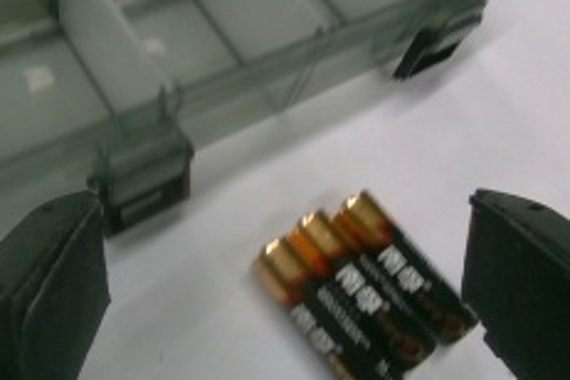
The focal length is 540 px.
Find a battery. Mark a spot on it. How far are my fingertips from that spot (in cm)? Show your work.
Where the fingertips would meet: pixel (280, 225), depth ≈ 11.4 cm
Battery: pixel (363, 220), depth ≈ 15.7 cm
Forward = object depth − fingertip depth = 15.7 − 11.4 = 4.3 cm
Right of the fingertips ≈ 2.8 cm
Down from the fingertips ≈ 0.1 cm
Straight-line distance = √(forward² + right² + down²) = √(4.3² + 2.8² + 0.1²) = 5.1 cm
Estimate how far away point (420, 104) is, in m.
0.197
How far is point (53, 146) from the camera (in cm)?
11.1
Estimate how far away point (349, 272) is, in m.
0.148
